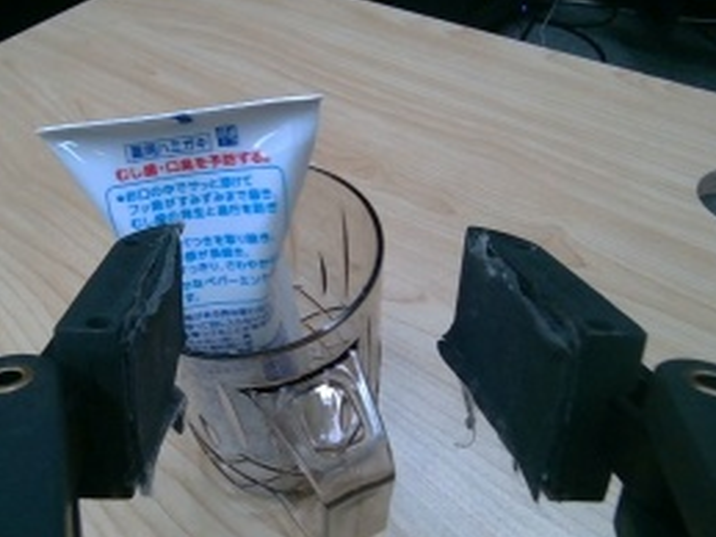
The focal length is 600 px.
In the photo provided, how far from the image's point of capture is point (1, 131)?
392mm

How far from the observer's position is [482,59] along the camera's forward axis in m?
0.426

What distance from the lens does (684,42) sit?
1.668 metres

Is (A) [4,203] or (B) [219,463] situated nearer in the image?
(B) [219,463]

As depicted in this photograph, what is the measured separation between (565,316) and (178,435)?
195mm

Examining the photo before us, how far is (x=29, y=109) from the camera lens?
40.8 cm

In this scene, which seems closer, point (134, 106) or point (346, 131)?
point (346, 131)

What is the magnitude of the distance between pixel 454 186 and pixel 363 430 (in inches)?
8.37

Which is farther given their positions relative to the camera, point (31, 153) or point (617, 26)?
point (617, 26)

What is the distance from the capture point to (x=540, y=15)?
177.1 centimetres

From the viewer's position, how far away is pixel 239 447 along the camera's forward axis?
185mm

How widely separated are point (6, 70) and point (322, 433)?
0.456m

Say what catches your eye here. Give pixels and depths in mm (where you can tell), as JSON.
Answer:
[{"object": "glass mug", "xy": [297, 347]}, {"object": "white toothpaste tube", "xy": [205, 217], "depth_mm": 135}, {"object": "mug handle", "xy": [338, 452], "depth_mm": 146}]

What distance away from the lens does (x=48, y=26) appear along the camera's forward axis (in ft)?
1.639

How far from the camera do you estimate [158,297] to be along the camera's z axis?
85mm

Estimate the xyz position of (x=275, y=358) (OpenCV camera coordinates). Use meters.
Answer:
(-0.021, 0.022, 0.147)

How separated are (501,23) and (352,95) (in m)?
1.492

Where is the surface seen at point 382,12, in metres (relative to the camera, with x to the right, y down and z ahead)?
(0.019, -0.204, 0.481)
